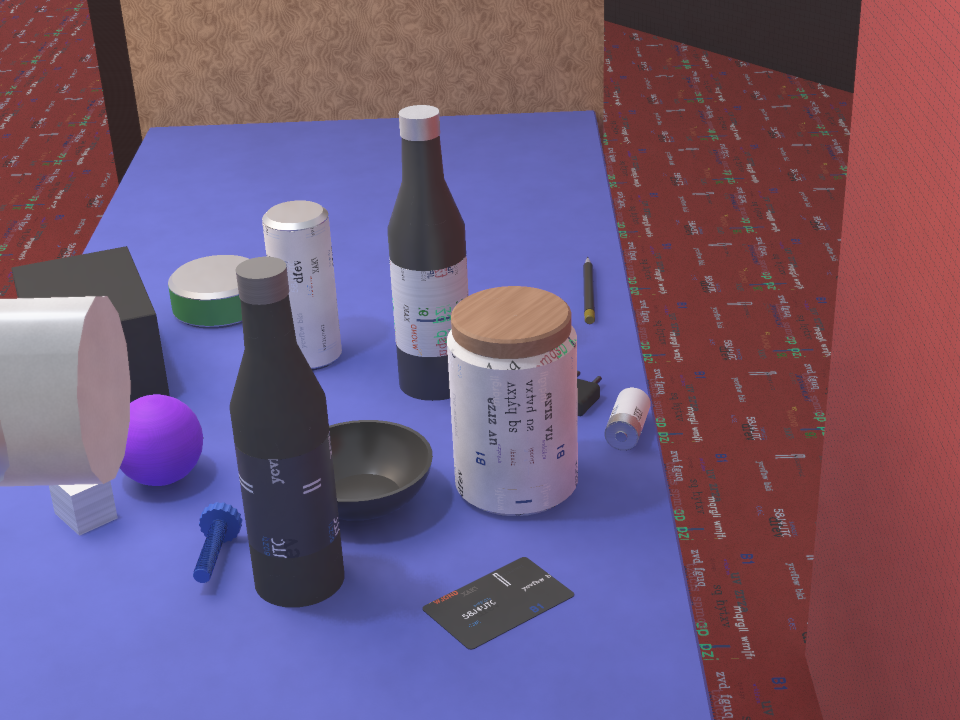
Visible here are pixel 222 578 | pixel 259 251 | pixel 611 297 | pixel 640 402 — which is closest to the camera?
pixel 222 578

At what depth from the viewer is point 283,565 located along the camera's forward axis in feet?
3.140

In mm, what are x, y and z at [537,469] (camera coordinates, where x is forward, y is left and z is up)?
(1028, -40, -75)

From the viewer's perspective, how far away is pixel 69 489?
104.3 cm

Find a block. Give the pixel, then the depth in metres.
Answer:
(84,505), 1.046 metres

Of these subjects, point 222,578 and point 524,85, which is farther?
point 524,85

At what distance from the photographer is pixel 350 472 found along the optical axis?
109.9 cm

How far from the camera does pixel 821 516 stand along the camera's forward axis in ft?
6.679

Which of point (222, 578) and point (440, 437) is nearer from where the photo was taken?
point (222, 578)

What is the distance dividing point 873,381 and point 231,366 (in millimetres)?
807

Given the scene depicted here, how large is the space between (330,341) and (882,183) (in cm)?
72.2

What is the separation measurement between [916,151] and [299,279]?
2.221ft

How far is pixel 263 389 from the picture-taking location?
902 mm

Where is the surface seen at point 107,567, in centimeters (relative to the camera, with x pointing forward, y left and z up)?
(101.9, 25.4, -14.1)

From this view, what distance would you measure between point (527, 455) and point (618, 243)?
0.462 metres

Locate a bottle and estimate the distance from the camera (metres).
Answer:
(425, 258), 1.132 metres

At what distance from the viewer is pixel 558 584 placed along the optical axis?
0.982 m

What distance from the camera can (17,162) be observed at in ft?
13.221

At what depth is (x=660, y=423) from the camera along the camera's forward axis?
275.5 cm
